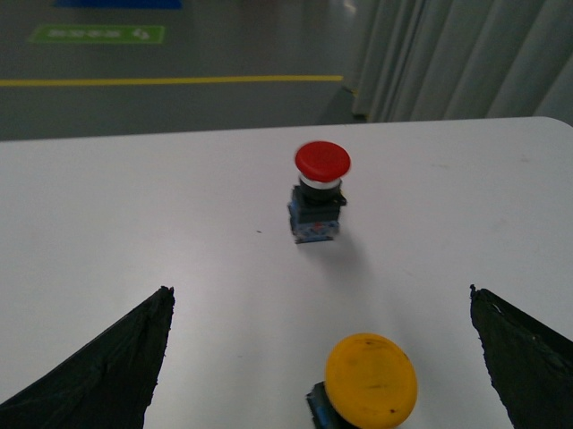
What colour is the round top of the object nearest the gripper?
Yellow-orange
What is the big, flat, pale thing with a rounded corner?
A tabletop
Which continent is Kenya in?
Kenya is in Africa.
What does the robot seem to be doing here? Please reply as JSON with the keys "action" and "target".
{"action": "reaching, perhaps to grasp", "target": "the nearer round-topped object"}
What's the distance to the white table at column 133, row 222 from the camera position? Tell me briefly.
Depth: 11.3 inches.
